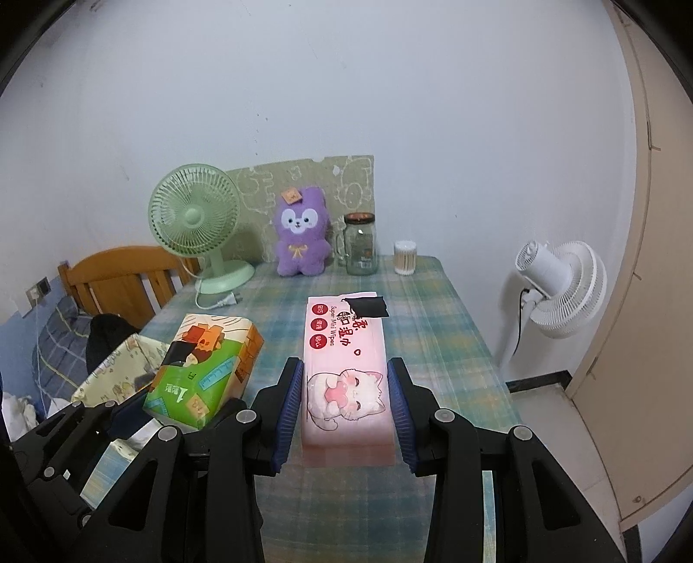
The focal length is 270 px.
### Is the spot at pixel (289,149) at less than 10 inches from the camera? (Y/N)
N

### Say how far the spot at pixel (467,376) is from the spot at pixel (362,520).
9.5 inches

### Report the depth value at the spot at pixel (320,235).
24.9 inches

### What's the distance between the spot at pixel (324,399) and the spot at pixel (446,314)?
16.4 inches

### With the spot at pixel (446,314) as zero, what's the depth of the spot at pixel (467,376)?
-5.3 inches

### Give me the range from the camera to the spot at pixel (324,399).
4.3 inches

